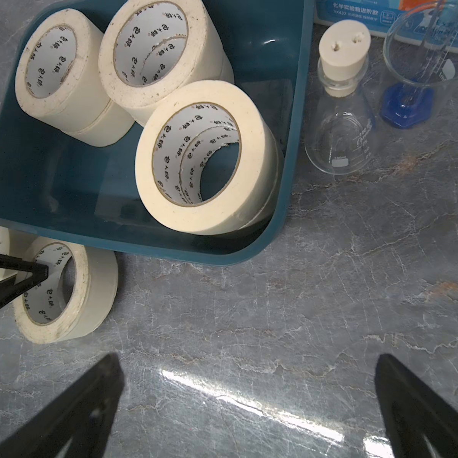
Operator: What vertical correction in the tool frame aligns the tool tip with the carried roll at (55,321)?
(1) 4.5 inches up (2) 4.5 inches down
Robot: (2)
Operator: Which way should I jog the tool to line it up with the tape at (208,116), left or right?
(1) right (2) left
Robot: (2)
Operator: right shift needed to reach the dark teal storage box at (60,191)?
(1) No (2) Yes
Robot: (1)
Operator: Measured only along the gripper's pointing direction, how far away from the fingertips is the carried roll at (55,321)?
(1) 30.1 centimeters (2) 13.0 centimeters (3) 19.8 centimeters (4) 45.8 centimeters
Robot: (2)
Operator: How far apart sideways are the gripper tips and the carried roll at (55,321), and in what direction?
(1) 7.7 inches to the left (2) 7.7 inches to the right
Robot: (1)
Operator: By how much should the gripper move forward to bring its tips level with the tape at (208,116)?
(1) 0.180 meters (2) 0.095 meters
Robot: (1)
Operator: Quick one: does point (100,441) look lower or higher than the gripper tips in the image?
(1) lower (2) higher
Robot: (1)
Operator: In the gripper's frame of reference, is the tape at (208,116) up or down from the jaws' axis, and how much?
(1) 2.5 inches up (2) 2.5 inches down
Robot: (1)
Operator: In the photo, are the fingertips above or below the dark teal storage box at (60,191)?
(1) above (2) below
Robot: (2)
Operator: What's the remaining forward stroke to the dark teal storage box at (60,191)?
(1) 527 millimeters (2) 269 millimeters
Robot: (2)
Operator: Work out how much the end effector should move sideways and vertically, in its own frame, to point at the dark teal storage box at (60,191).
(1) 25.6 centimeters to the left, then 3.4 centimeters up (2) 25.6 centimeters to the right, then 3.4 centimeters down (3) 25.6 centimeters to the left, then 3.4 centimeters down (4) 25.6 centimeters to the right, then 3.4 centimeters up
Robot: (3)
